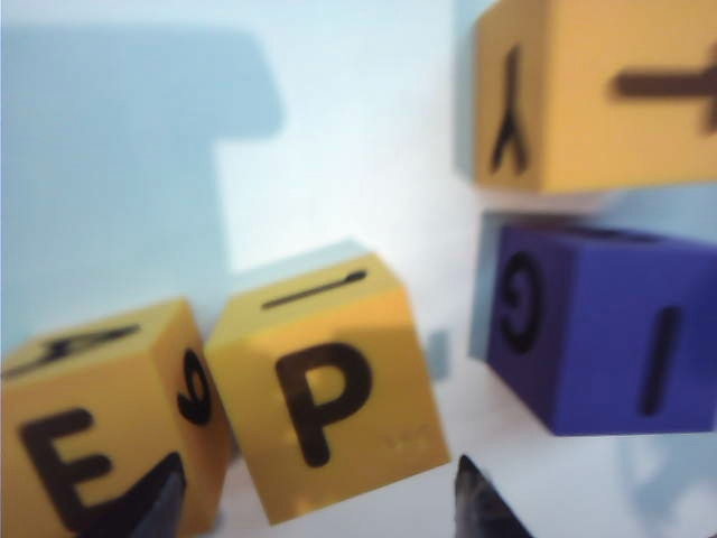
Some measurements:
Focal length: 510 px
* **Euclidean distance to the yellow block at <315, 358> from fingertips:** 33 millimeters
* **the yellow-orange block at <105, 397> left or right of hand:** left
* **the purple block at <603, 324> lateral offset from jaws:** 69 millimeters to the right
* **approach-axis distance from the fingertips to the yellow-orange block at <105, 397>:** 24 millimeters
